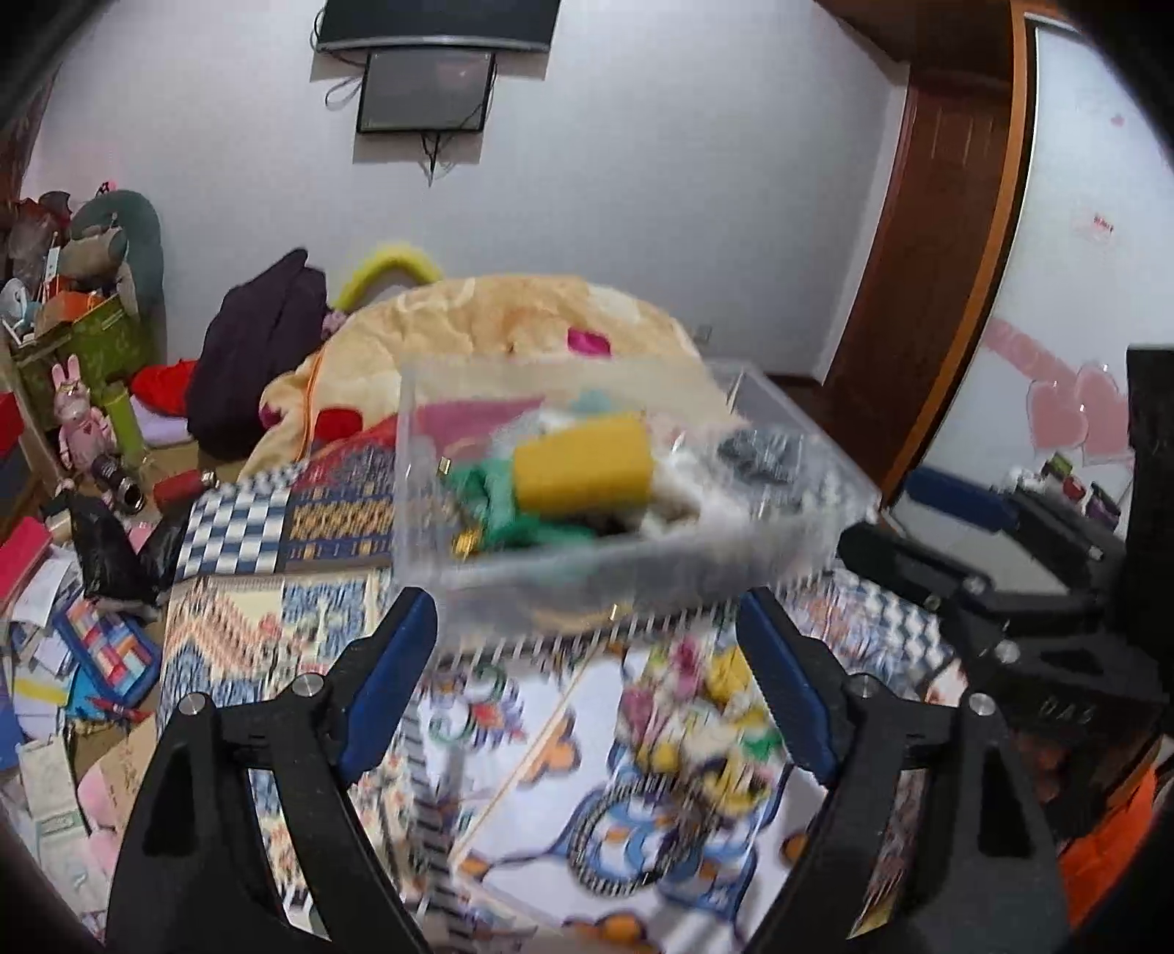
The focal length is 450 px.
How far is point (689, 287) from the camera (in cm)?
171.8
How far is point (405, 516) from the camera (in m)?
0.165
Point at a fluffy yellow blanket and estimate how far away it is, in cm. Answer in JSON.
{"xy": [519, 316], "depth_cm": 74.9}
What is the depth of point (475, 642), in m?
0.194
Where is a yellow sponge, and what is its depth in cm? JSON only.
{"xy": [596, 465], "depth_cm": 19.6}
